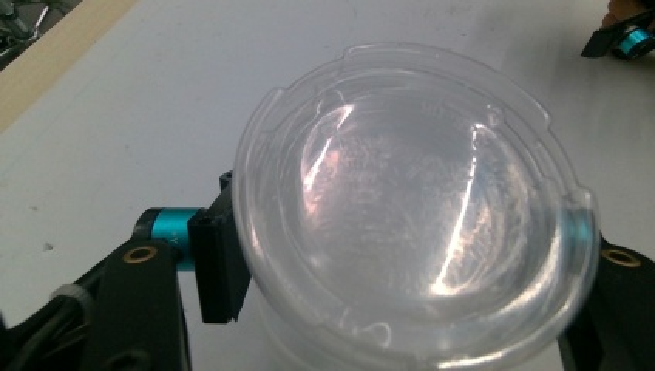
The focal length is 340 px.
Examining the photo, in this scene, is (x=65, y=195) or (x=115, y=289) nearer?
(x=115, y=289)

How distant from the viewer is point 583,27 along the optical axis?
34.8 centimetres

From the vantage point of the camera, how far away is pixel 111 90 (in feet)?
0.91

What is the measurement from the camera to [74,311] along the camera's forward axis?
0.06 m

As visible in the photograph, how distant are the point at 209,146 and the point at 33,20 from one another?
4.083ft

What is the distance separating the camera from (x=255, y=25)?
1.049 ft

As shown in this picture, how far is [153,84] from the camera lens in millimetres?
283

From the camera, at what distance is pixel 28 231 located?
0.22 metres

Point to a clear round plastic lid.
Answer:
(410, 209)

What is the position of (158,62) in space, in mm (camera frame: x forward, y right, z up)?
(294, -149, 108)

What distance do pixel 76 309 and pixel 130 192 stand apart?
19.9 centimetres

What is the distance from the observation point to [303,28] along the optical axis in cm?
32.1

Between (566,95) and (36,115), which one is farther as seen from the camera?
(566,95)

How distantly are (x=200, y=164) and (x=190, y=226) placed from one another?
0.19 metres

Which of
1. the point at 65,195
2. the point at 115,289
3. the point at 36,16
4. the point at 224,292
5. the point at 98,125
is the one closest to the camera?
the point at 115,289

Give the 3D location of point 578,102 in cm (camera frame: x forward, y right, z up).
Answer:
(30.1, 22.7, 7.5)

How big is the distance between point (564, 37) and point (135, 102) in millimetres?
413

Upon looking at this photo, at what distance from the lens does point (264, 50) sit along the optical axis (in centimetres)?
30.7
